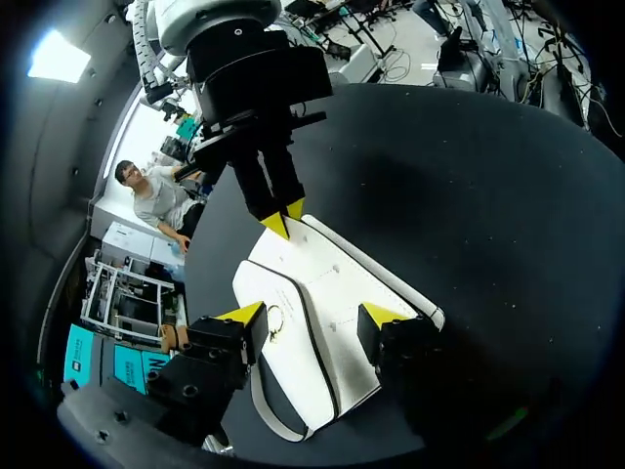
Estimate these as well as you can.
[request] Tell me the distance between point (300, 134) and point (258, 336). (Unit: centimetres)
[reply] 34 cm.
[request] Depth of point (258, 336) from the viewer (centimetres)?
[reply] 10 cm.
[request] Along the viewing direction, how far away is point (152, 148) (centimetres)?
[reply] 325 cm.
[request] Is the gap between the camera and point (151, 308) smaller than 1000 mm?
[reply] No.
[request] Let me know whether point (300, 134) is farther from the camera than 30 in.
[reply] No.
